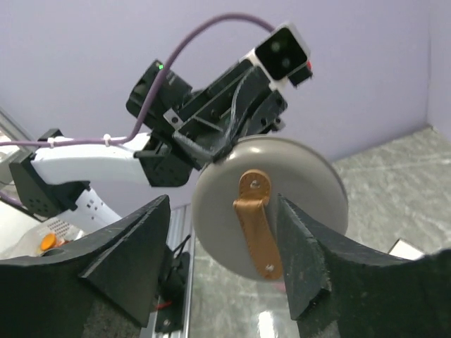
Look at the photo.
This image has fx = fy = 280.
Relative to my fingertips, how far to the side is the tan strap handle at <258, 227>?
right by 23 millimeters
